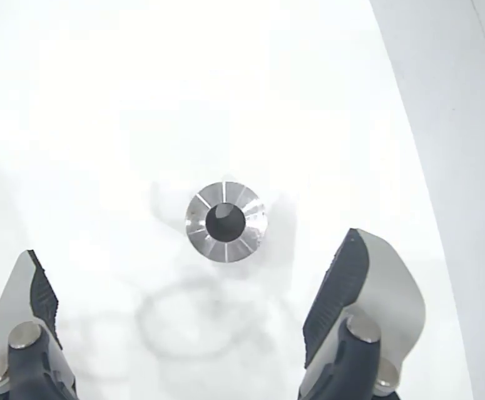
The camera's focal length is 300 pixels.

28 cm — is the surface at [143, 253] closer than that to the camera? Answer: Yep.
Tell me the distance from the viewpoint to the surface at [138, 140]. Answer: ~18.7 cm.
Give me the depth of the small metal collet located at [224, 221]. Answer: ~13.8 cm.
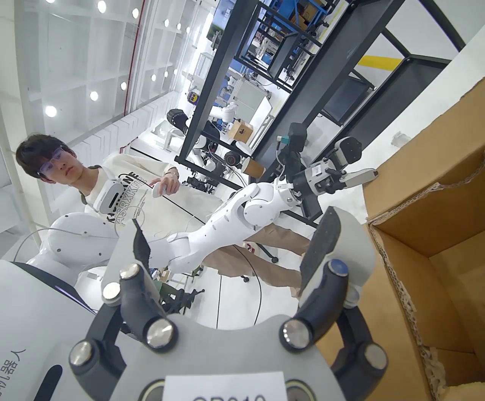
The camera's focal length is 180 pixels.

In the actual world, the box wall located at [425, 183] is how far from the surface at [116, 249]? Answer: ~30.6 cm.
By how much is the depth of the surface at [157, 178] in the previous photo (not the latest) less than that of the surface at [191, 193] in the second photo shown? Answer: 68.3 cm.
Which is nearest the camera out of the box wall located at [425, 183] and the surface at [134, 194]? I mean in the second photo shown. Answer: The box wall located at [425, 183].
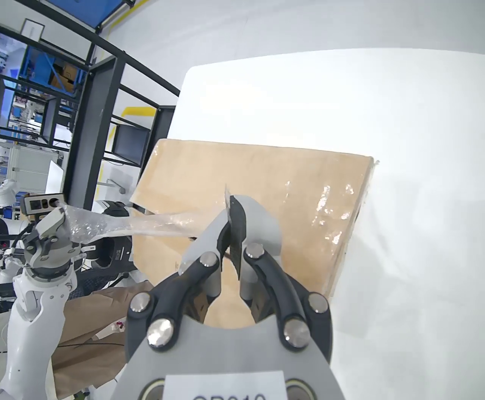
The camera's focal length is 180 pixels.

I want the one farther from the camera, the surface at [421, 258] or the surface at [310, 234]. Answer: The surface at [421, 258].
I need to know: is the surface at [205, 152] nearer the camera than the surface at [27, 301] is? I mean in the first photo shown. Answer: Nope.
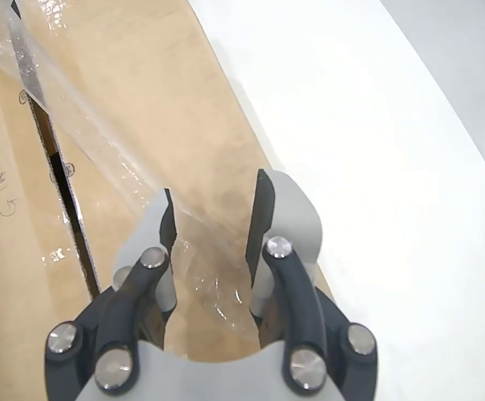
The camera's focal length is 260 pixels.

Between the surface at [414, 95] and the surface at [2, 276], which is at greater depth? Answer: The surface at [414, 95].
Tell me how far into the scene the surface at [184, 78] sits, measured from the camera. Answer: ~16.4 cm.
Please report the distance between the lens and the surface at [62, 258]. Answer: ~16.1 cm.
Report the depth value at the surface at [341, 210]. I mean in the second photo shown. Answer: ~9.1 cm.
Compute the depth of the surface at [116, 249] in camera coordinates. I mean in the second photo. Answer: ~9.1 cm.
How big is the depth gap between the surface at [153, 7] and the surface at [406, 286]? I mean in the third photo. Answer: ~181.5 cm.
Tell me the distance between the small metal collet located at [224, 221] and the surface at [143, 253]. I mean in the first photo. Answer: ~8.4 cm.
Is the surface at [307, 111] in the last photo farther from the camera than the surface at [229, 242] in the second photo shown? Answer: Nope.
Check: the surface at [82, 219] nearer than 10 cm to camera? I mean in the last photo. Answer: Nope.
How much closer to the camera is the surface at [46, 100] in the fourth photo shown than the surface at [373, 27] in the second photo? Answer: 25.6 cm.
